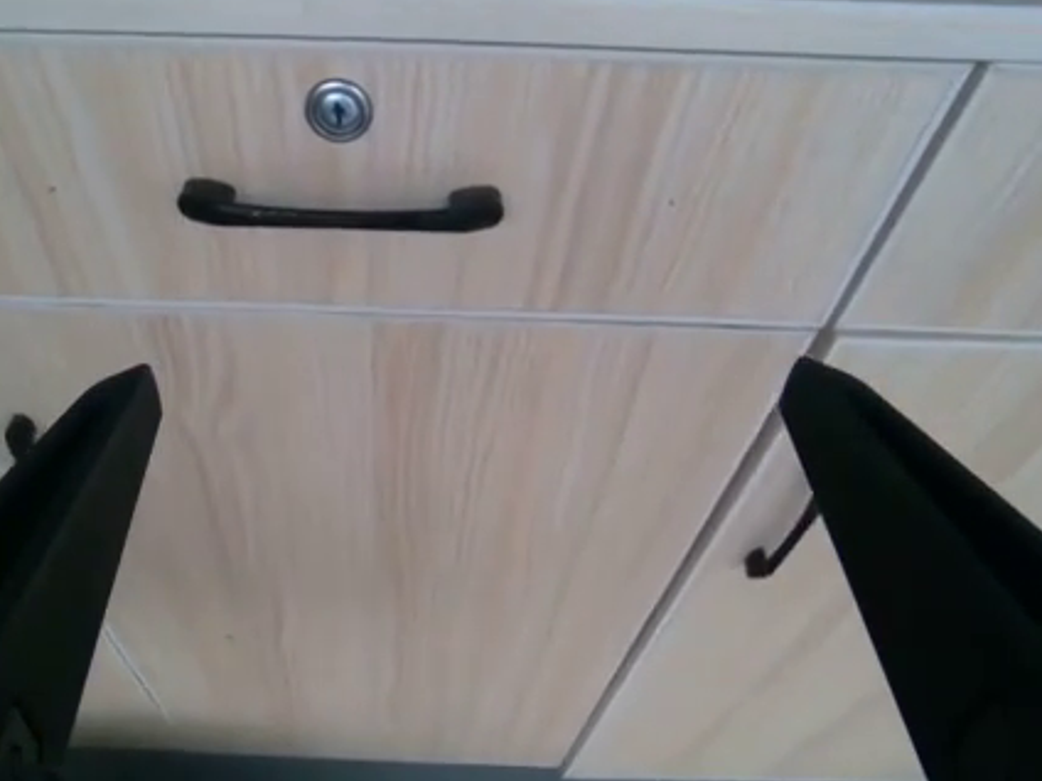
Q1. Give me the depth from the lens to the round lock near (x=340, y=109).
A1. 249mm

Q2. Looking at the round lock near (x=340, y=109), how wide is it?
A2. 20mm

